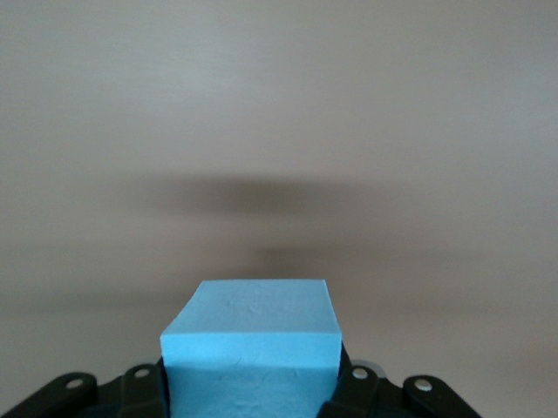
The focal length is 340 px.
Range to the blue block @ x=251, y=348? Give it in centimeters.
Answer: approximately 11.3 centimeters
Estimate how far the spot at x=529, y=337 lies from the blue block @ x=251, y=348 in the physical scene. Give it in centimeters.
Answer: approximately 38.8 centimeters
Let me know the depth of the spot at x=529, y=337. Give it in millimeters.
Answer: approximately 365 millimeters
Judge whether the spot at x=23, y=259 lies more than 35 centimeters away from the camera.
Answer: nope
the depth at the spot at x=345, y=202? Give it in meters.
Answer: approximately 0.296 meters
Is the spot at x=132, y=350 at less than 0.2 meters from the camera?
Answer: nope
